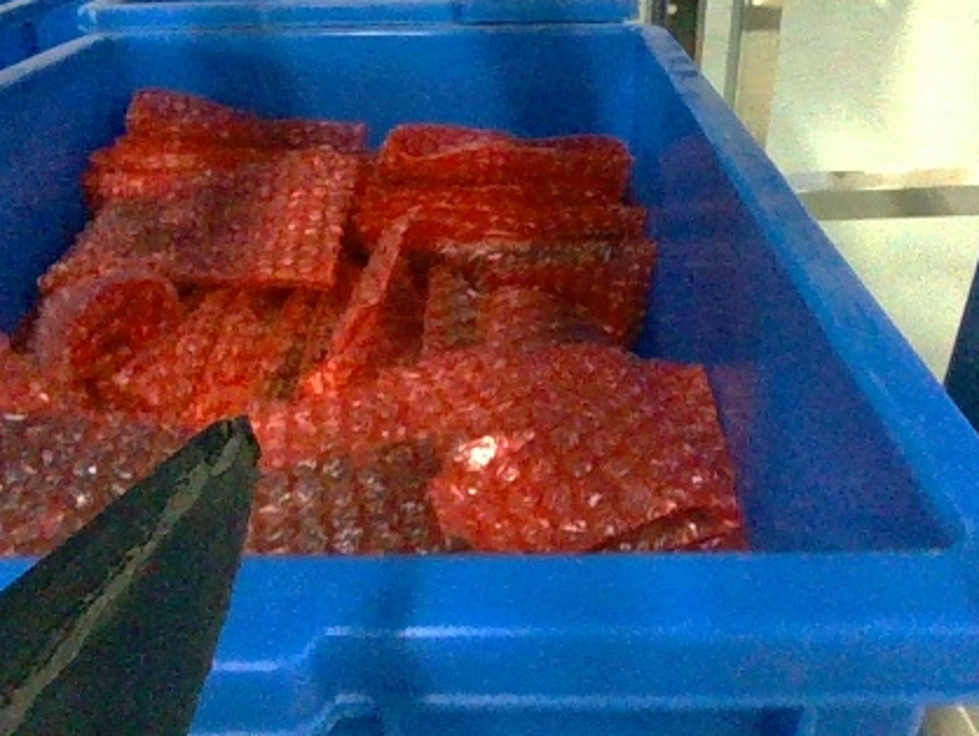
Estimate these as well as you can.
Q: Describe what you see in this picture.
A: A blue plastic bin holds a number of red bubble-wrap packages, with a dark pointed gripper finger at the lower left and a bright, pale area beyond the bin on the right.
Q: State the gripper-frame displacement from the fingertips to the bag-filled bin near (x=551, y=612). Use centimeters.
A: 0.8 centimeters left, then 4.7 centimeters down, then 1.5 centimeters forward.
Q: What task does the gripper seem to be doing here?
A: It seems to be picking bubble-wrap packages from a bin or placing them into it.
